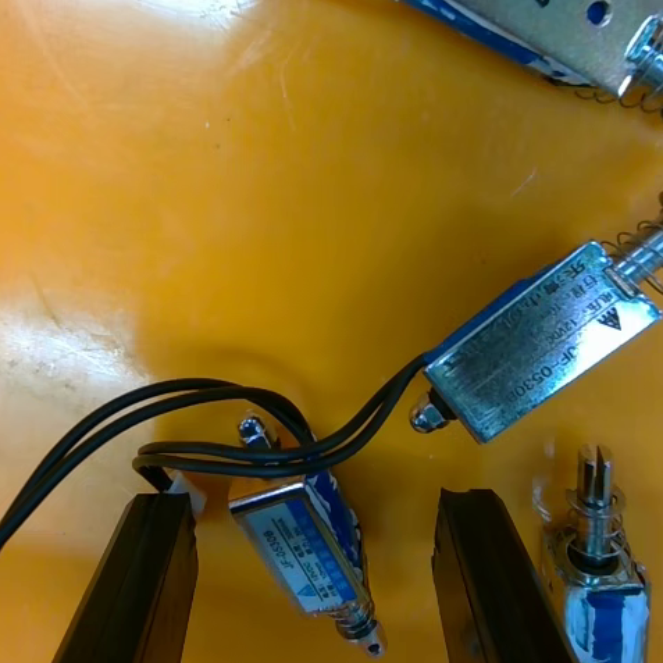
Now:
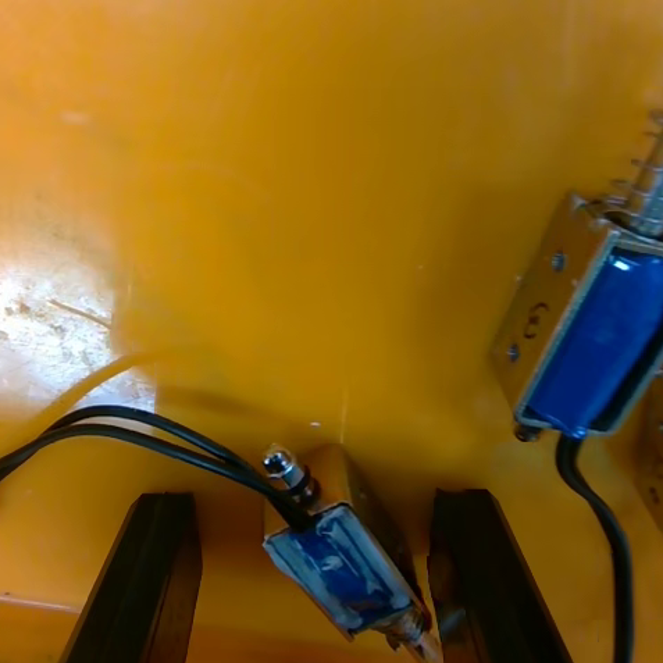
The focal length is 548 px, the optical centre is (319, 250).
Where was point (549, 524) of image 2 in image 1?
hidden
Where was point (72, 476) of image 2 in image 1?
[66, 596]
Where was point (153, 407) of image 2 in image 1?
hidden
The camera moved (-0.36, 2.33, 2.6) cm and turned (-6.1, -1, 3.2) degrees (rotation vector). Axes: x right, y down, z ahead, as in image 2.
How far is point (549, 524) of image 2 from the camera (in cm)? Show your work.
Same point in image 1: hidden, so can't triangulate
Depth ≈ 10.2 cm
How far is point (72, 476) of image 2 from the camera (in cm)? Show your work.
Same point in image 1: (66, 596)
Lens distortion: small
Corrected for the turn = (66, 596) rotated by (6.1, 1, -3.2) degrees = (109, 529)
Shift in y = 529 - 476 = 53 px
Pixels from centre = 529 - 250 = 279 px
Depth = (focal length × move down - pixels from centre × move ahead) / shift = (548 × 2.33 - 279 × 2.6) / 53 = (1276.84 - 725.4) / 53 = 551.44 / 53 = 10.4 cm
